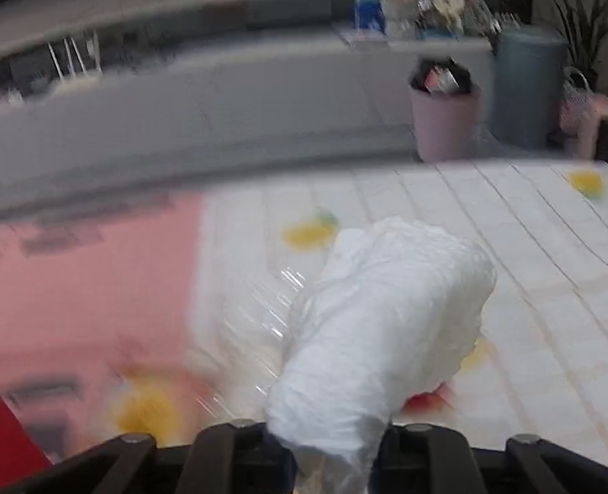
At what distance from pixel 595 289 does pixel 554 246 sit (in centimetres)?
6.4

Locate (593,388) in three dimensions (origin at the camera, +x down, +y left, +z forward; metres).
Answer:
(0.091, -0.192, 0.280)

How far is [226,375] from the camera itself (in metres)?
0.28

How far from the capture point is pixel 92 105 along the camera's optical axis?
1505mm

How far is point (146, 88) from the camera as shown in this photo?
1.50m

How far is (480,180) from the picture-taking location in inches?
20.18

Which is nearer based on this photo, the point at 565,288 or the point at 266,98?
the point at 565,288

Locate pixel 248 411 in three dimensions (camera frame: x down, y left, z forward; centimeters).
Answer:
(8.8, 3.1, 25.8)

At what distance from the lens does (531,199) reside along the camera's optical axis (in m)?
0.48

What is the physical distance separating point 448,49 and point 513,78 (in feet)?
0.80

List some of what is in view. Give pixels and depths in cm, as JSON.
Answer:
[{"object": "taller grey-blue bin", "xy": [529, 86], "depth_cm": 138.7}, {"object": "pink sheet", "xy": [76, 291], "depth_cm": 40.8}, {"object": "bench", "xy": [572, 264], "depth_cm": 38.5}, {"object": "pink bin", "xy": [445, 119], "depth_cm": 129.3}]

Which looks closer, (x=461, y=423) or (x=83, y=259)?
(x=461, y=423)

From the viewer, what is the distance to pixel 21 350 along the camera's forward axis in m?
0.35

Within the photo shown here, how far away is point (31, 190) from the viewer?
5.164ft

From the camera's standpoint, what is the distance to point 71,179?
159.5 cm

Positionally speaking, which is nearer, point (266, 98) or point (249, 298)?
point (249, 298)

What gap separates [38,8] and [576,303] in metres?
1.91

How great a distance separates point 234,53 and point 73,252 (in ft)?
4.22
